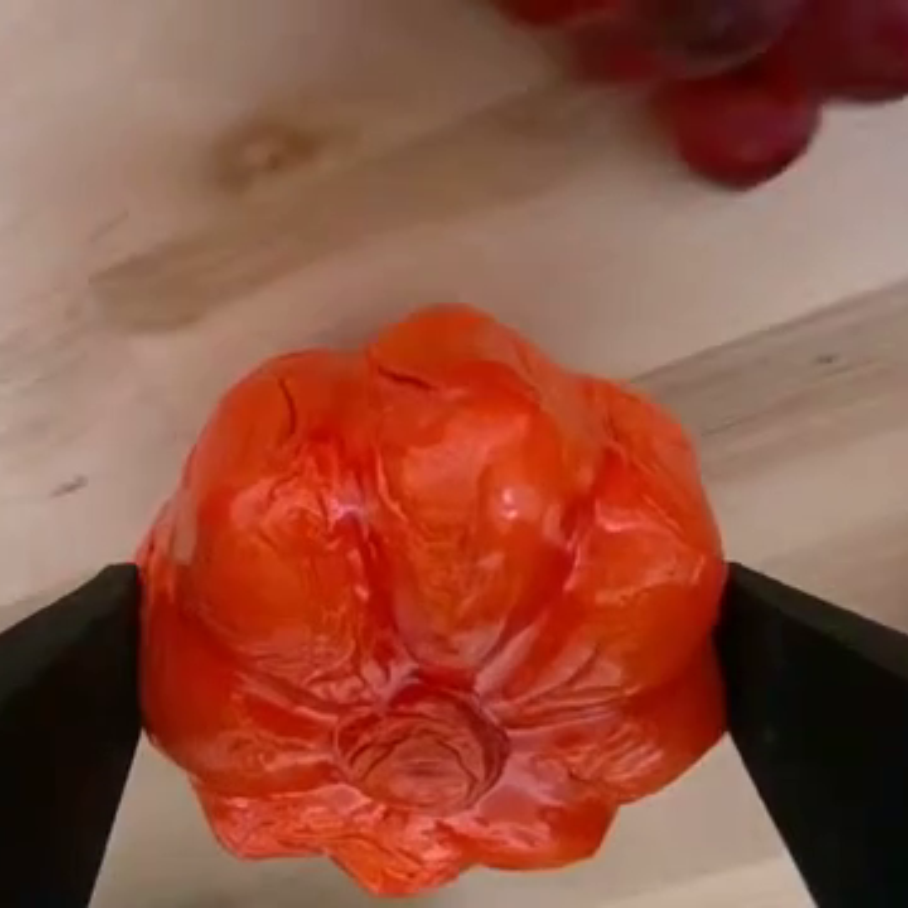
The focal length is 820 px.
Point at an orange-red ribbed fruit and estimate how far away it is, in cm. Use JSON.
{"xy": [430, 593], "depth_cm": 7.6}
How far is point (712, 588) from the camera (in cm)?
8.3
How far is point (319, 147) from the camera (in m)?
0.111
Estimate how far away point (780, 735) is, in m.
0.086
